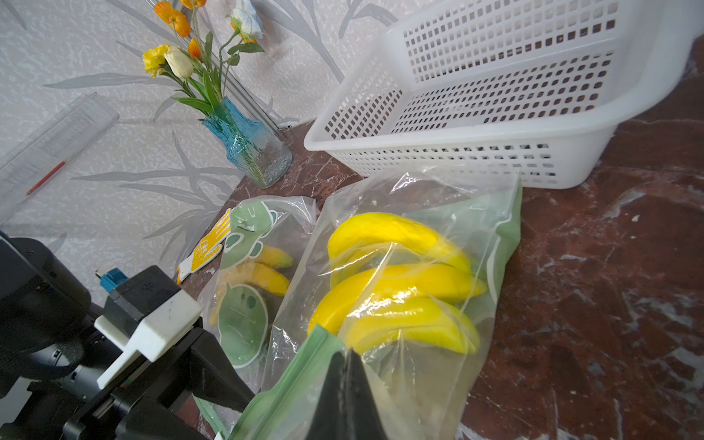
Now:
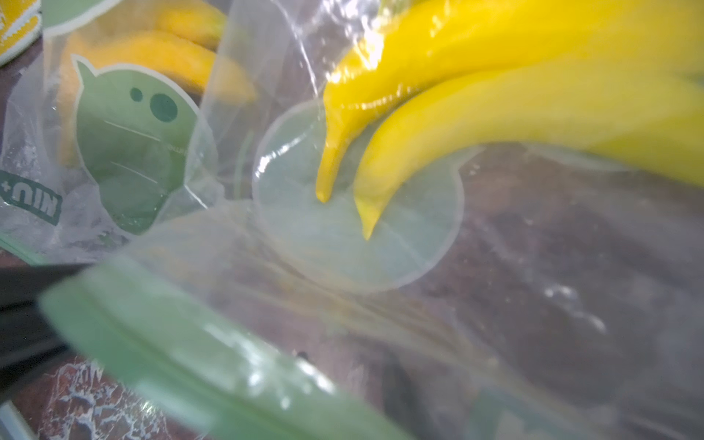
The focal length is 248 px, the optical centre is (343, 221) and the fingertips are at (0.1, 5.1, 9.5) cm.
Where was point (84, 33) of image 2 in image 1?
[231, 271]
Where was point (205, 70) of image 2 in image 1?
[271, 283]
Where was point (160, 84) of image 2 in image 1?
[251, 292]
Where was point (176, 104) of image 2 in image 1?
[255, 300]
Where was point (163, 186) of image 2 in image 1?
[244, 338]
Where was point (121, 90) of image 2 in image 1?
[238, 294]
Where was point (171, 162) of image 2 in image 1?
[249, 327]
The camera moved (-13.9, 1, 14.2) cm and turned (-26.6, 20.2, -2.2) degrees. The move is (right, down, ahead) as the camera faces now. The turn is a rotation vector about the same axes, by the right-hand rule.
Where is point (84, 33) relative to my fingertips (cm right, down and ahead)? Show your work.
Same point in image 1: (231, 271)
Lens distortion: small, but non-square pixels can throw off triangulation
Depth ≈ 15.6 cm
Right of the camera ≈ -16.3 cm
Down from the camera ≈ -11.1 cm
Offset = (right, down, depth) - fingertips = (-16.3, -11.1, 15.6) - (0.1, 5.1, 9.5) = (-16.4, -16.2, 6.1) cm
Would the fingertips close on that exact spot? no
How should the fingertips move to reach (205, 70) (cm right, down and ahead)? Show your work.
Same point in image 1: (271, 283)
Lens distortion: small, but non-square pixels can throw off triangulation
Depth ≈ 16.1 cm
Right of the camera ≈ -9.0 cm
Down from the camera ≈ -9.2 cm
Offset = (right, down, depth) - fingertips = (-9.0, -9.2, 16.1) - (0.1, 5.1, 9.5) = (-9.1, -14.3, 6.6) cm
Would the fingertips close on that exact spot? no
